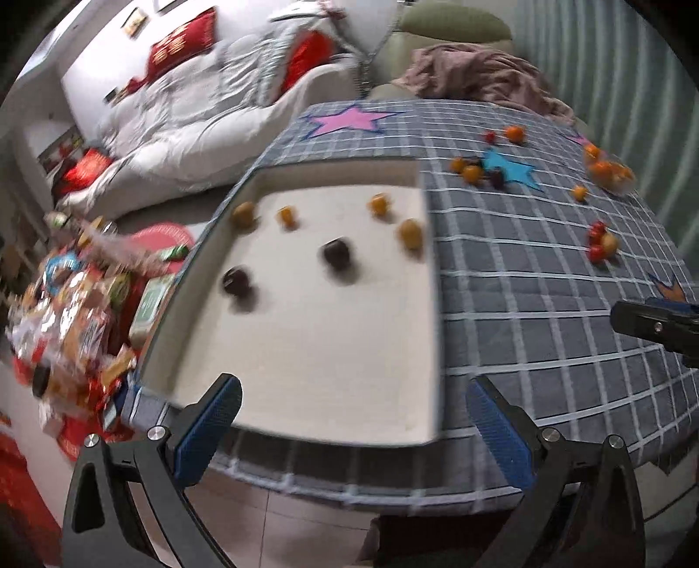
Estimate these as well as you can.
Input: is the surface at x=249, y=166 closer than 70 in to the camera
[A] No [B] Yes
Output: B
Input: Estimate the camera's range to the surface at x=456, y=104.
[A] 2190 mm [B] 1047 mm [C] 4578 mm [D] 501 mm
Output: D
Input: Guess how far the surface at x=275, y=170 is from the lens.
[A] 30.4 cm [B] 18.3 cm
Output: A
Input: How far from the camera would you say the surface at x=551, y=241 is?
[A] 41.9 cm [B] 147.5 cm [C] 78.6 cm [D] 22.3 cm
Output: D
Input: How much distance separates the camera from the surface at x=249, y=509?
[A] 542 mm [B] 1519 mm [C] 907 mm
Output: A
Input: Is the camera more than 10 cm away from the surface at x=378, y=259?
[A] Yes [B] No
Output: A
